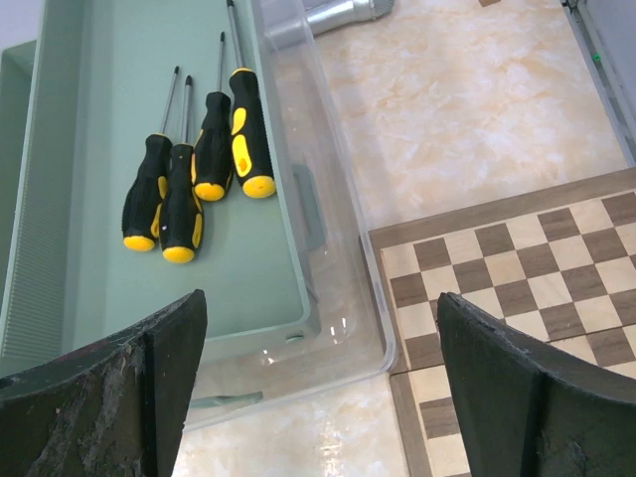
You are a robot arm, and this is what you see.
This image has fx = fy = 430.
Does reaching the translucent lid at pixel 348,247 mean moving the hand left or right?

right

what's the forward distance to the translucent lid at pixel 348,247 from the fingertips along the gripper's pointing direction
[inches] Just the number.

8.5

